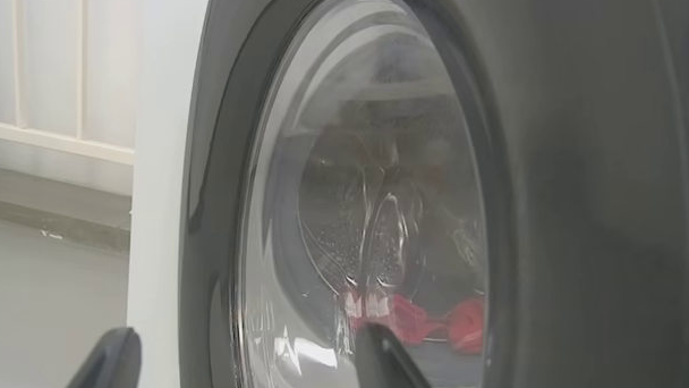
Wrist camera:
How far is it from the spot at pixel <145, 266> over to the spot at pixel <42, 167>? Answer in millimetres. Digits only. 1081
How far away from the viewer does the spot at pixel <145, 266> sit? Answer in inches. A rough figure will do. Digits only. 21
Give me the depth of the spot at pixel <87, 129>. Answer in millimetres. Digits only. 1347
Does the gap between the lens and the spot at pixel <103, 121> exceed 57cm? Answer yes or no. yes
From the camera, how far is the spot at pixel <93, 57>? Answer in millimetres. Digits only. 1308
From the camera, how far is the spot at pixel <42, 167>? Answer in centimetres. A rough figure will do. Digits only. 141
